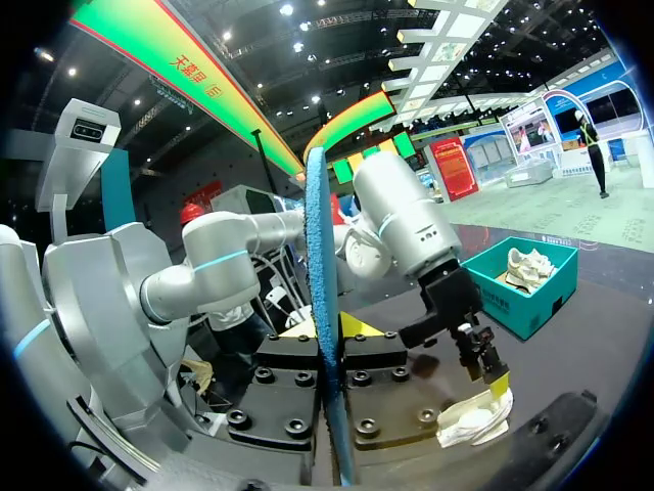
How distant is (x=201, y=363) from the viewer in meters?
1.466

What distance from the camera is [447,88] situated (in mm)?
6435

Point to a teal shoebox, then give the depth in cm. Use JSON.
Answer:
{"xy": [511, 301], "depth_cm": 39.9}

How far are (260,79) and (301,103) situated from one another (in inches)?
78.68

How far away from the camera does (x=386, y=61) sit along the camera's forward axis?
526.6 centimetres

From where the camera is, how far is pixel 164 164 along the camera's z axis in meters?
5.902

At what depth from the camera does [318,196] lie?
0.086 m

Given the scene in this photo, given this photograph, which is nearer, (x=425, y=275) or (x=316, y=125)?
(x=425, y=275)

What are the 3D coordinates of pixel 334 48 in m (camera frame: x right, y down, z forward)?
(0.087, -5.241, 4.413)

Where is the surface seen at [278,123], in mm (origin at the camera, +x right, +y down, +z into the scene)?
(-1946, -4104, 7036)

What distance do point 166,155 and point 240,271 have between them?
27.261 feet

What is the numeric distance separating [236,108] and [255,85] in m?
0.921

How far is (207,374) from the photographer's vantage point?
1407mm

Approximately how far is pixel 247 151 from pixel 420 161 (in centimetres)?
656.7

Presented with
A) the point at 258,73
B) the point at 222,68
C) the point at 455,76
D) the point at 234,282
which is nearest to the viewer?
the point at 234,282

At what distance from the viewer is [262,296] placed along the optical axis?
2081 mm

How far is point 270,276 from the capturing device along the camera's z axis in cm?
237.7

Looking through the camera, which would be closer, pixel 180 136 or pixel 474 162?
pixel 180 136
